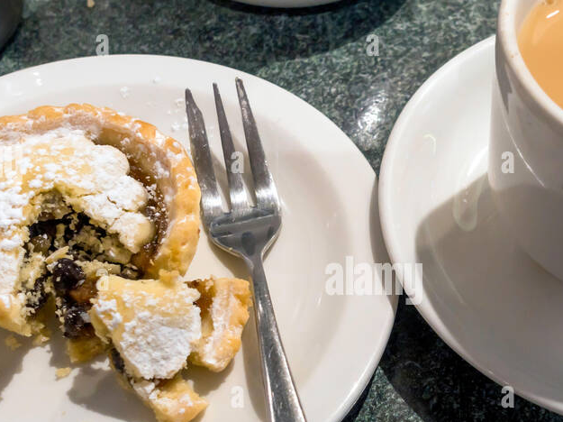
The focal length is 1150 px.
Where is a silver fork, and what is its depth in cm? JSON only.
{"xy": [285, 408], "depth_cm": 29.6}
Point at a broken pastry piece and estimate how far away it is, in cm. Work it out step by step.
Position in the image: (169, 335)
Endpoints: (108, 349), (246, 316)
Apparent size = sqrt((246 - 108)**2 + (349 - 316)**2) = 142 px
Real size ~ 3.8 cm
Distance from the camera = focal length * real size / apparent size = 1150 * 3.8 / 142 = 30.8 cm
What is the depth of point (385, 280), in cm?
32.3
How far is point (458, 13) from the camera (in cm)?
41.6
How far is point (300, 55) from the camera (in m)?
0.401
